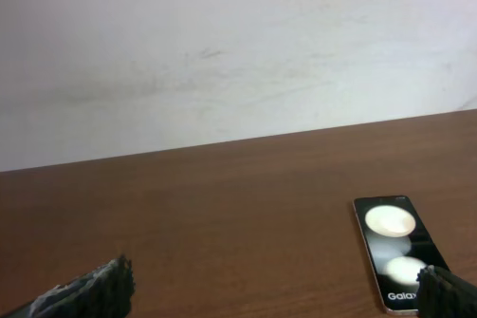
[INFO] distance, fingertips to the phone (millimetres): 268
